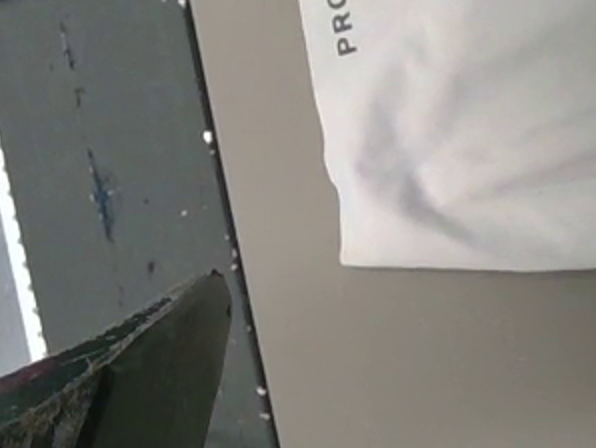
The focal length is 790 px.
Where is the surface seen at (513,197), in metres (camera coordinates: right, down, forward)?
(0.070, -0.009, 0.247)

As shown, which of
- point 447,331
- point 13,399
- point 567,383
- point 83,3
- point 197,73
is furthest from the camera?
point 83,3

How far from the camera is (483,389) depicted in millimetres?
265

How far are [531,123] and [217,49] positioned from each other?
0.420 ft

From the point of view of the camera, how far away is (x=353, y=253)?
0.937 feet

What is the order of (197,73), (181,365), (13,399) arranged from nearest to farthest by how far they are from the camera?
1. (13,399)
2. (181,365)
3. (197,73)

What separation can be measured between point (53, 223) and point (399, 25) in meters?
0.185

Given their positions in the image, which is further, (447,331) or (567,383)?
(447,331)

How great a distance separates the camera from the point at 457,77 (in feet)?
0.826

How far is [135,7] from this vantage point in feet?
1.059

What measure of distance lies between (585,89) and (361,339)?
0.122 m

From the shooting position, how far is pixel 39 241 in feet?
1.216

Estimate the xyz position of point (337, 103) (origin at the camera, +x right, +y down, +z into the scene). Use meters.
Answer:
(0.014, -0.043, 0.280)

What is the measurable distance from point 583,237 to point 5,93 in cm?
26.1

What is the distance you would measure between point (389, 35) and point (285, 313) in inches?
4.47

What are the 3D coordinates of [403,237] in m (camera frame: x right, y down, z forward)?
(0.037, 0.004, 0.273)

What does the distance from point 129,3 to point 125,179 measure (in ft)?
0.233

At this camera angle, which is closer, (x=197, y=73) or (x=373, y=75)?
(x=373, y=75)

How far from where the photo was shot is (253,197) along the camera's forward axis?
1.010ft

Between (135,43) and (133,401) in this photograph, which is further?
(135,43)

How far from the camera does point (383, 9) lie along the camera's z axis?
263 millimetres

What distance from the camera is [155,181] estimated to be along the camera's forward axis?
0.331m

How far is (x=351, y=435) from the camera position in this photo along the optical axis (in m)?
0.300
